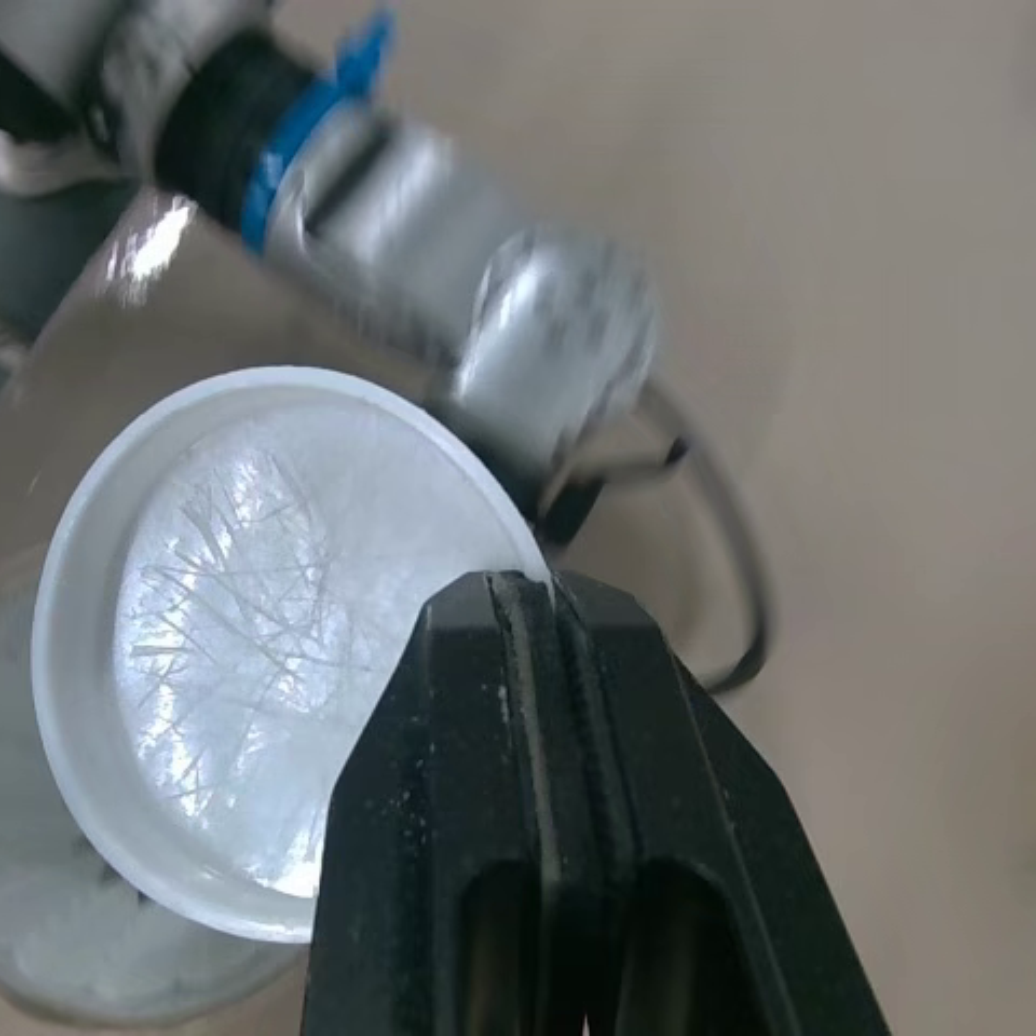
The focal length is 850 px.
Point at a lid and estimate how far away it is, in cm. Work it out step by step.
Position in the image: (255, 624)
Edge pixels: (100, 853), (403, 399)
Apparent size = sqrt((403 - 100)^2 + (853 - 399)^2) = 546 px
Actual size: about 7.2 cm
Depth = focal length * actual size / apparent size = 850 * 7.2 / 546 = 11.2 cm
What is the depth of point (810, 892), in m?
0.058
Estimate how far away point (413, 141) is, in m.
0.227
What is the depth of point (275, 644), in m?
0.119
